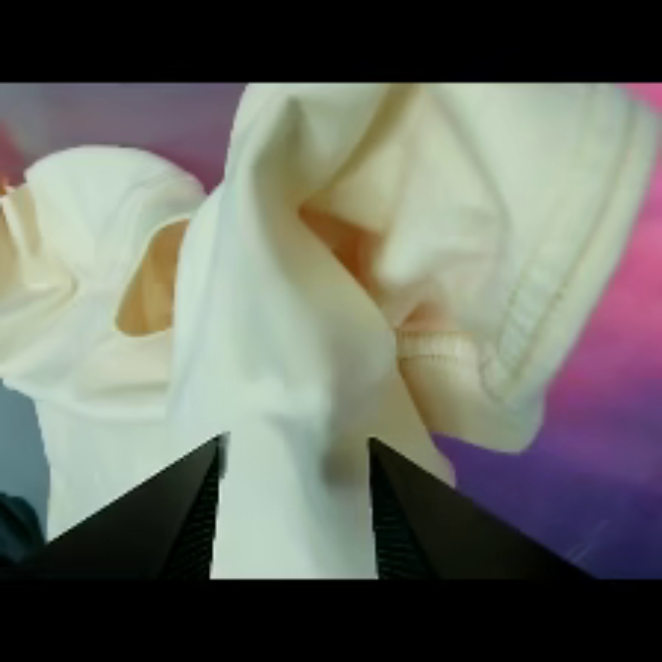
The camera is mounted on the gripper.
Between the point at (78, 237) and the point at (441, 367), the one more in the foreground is the point at (441, 367).
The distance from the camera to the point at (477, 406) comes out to 17.6 cm.
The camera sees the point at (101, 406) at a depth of 30.6 cm.
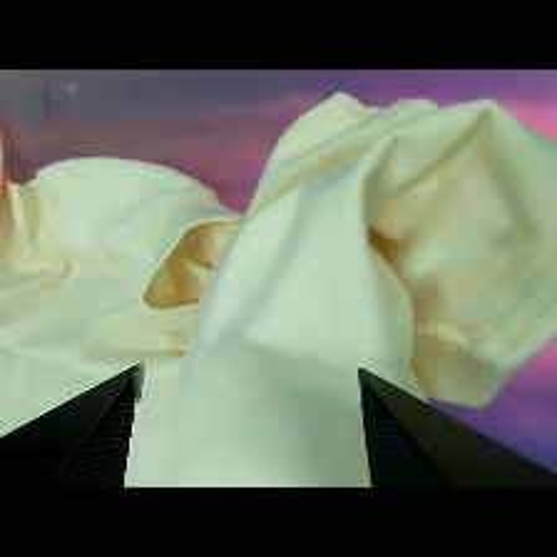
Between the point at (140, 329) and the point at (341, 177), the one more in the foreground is the point at (341, 177).
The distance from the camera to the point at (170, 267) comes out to 28.7 cm.
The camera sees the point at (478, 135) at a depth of 15.4 cm.
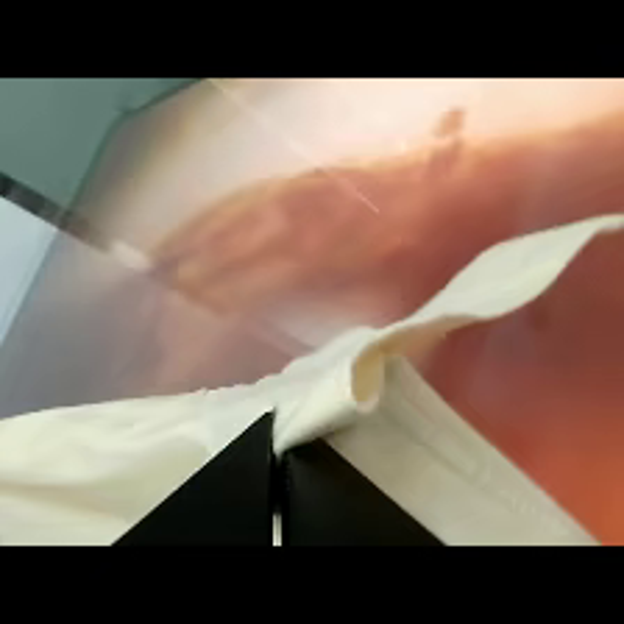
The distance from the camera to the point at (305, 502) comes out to 11.9 cm.
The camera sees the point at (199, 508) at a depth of 11.2 cm.
